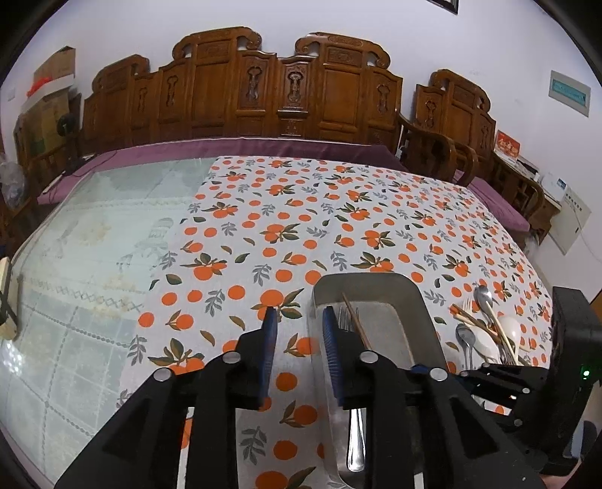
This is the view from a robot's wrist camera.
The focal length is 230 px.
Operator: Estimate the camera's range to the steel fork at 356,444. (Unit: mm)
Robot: 158
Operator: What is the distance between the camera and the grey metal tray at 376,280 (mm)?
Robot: 255
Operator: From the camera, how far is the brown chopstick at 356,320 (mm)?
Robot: 252
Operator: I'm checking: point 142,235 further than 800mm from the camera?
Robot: no
